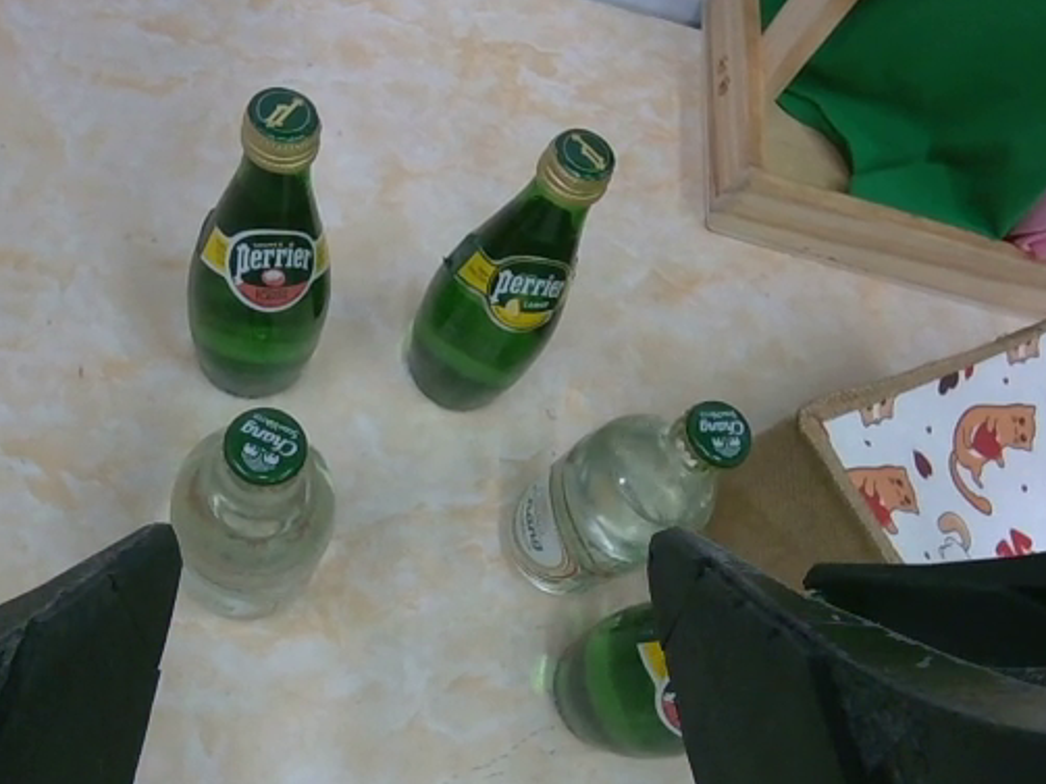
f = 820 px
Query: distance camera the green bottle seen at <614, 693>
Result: 34.2 cm
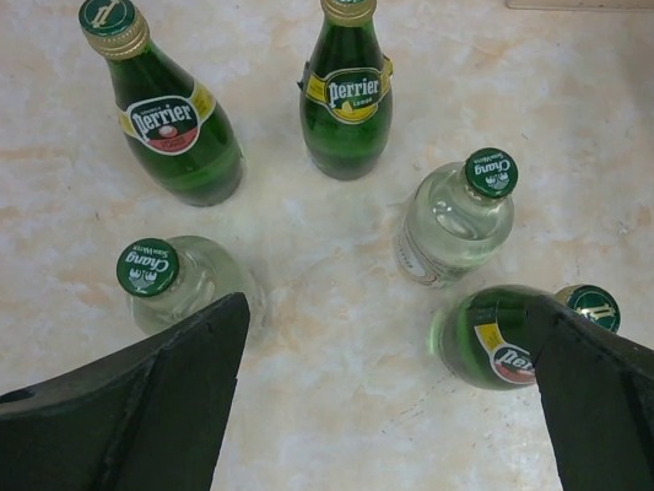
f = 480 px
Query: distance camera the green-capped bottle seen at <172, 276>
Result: 20.9 cm
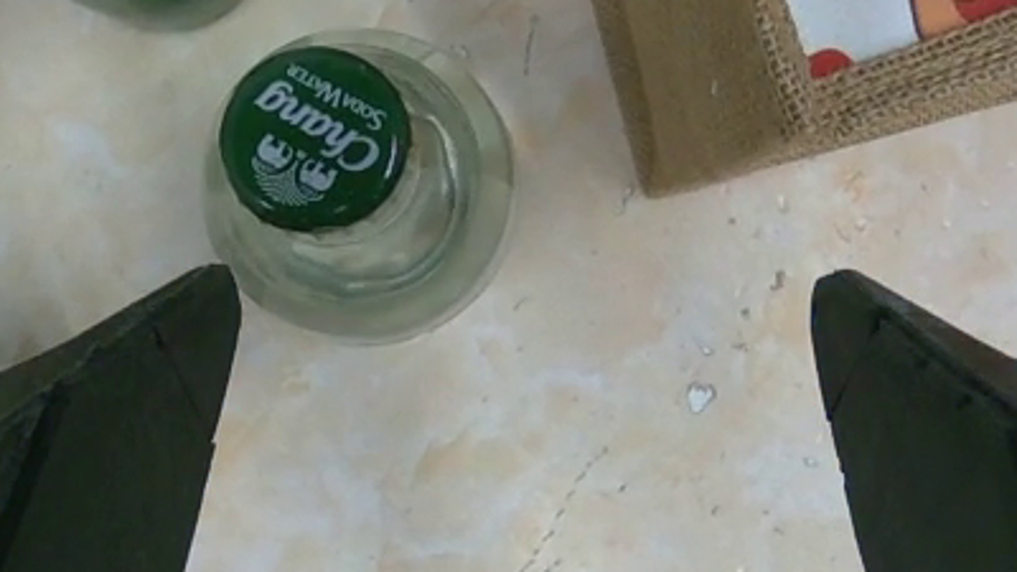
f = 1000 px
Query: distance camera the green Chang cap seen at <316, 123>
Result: 13.9 cm
